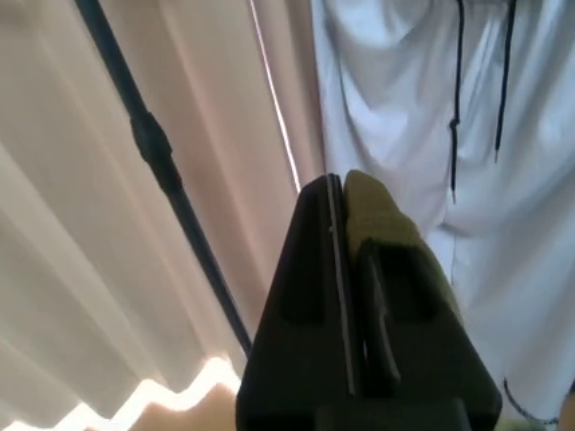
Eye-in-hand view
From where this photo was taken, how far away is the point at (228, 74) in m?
About 0.556 m.

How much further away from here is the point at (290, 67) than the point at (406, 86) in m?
About 0.082 m.

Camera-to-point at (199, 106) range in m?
About 0.598 m.

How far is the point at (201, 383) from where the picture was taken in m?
About 1.059 m.

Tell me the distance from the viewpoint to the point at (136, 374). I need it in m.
About 0.982 m.

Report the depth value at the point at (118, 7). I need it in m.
About 0.503 m.

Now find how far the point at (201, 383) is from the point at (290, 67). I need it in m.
About 0.816 m.

